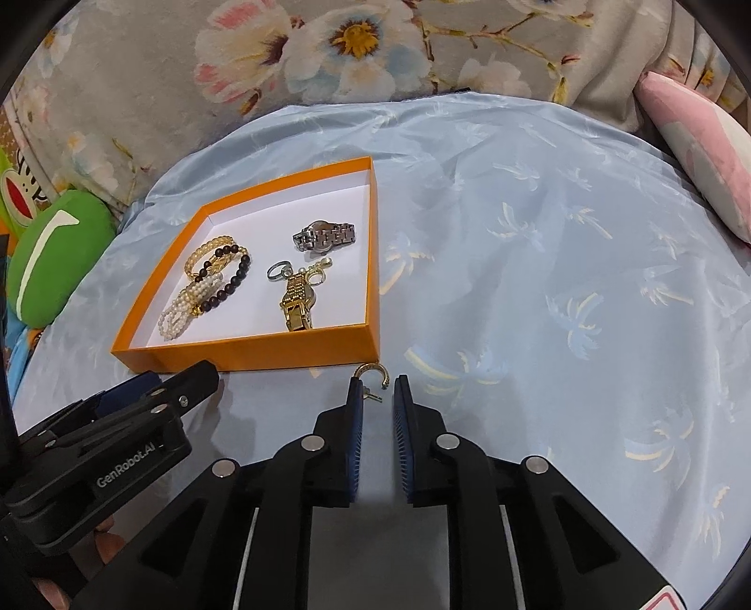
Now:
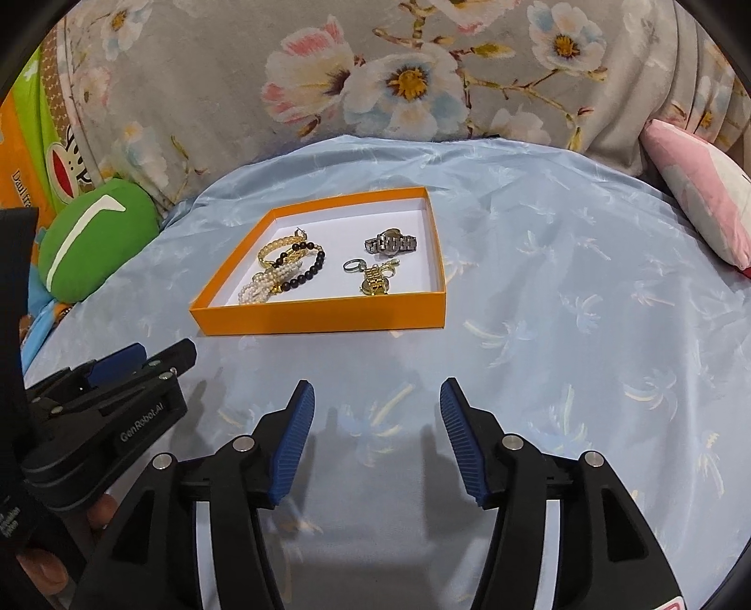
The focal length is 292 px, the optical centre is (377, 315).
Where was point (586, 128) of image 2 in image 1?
[573, 78]
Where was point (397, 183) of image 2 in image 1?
[344, 154]
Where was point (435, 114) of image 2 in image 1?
[391, 70]
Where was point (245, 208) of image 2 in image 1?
[189, 202]
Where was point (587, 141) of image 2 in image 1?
[574, 92]
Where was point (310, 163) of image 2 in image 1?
[250, 143]
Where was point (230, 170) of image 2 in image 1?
[176, 162]
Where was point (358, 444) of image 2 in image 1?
hidden
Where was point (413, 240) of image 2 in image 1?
[350, 229]
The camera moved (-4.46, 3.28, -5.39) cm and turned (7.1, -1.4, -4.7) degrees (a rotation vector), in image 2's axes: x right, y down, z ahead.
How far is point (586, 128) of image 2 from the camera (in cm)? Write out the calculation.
Match in image 1: (573, 78)
Lens distortion: too large to triangulate
Depth by eye ≈ 35.8 cm
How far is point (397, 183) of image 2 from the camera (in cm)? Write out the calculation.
Match in image 1: (344, 154)
Lens distortion: too large to triangulate
Depth by eye ≈ 38.2 cm
